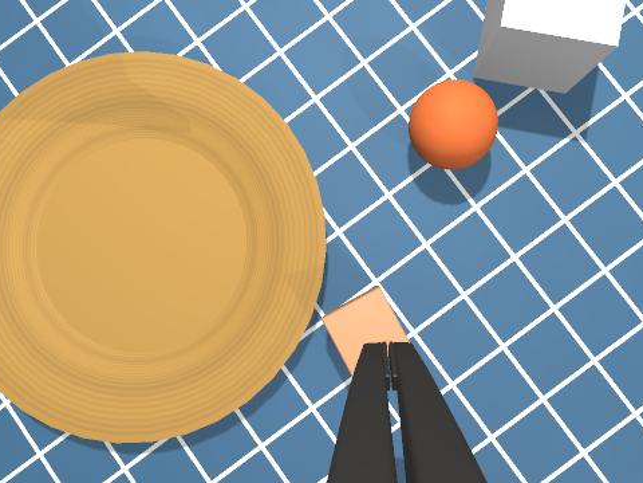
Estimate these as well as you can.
* **Euclidean distance the ball seen at (453,125) to the plate seen at (133,247):** 0.175 metres
* **the block seen at (363,325) camera depth:** 0.219 metres
* **the plate seen at (133,247) camera range:** 0.260 metres
* **distance from camera to pixel (489,287):** 0.244 metres
